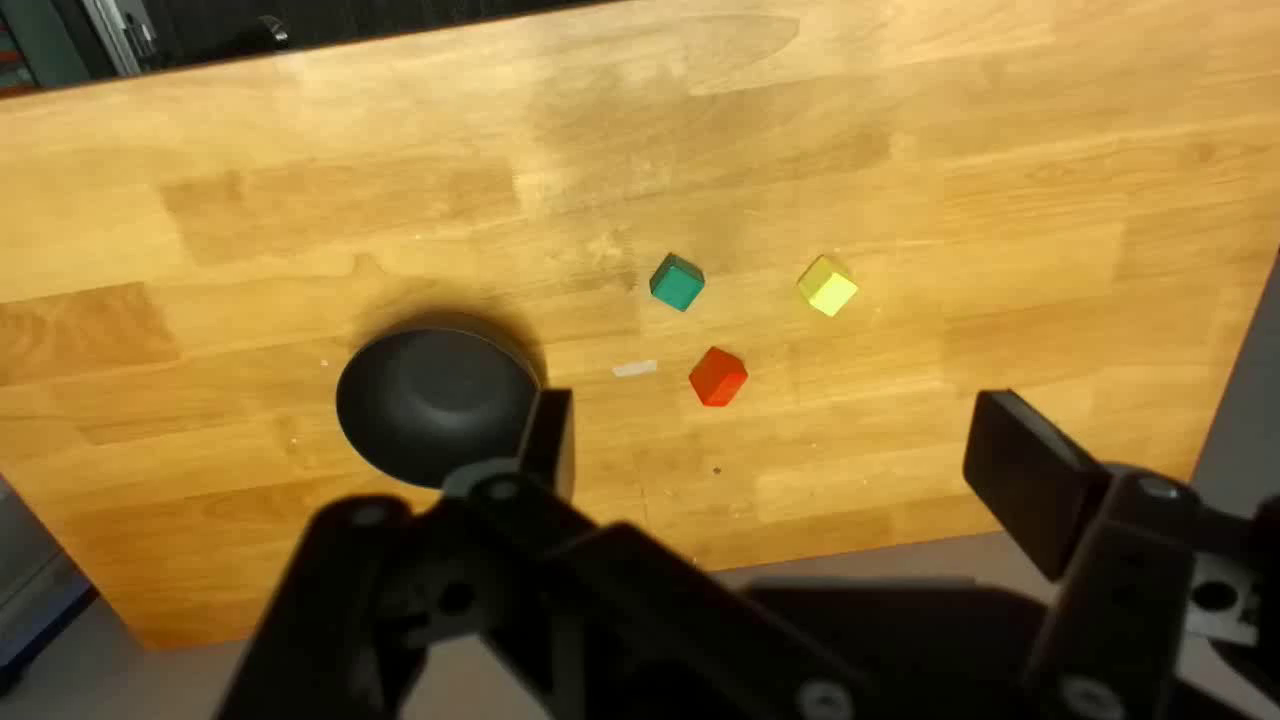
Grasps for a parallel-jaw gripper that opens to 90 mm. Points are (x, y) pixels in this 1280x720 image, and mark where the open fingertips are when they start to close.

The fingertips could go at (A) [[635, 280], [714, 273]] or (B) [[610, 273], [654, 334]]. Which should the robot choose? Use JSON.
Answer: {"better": "A", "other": "misses"}

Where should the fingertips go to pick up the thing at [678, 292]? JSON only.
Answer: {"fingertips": [[647, 266], [703, 294]]}

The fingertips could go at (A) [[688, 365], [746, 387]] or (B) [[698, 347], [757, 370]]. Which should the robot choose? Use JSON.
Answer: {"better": "A", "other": "slips"}

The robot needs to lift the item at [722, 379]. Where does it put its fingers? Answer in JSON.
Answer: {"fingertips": [[683, 385], [756, 366]]}

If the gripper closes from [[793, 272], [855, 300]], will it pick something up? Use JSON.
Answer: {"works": true}

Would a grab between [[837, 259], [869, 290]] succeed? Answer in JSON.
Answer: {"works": false, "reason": "slips"}

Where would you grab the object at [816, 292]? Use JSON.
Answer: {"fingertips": [[819, 329], [834, 240]]}

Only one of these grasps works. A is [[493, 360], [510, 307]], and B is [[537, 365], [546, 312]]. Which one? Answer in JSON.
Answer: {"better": "A", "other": "off_balance"}

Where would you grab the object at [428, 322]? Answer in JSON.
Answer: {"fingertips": [[468, 289], [468, 347]]}

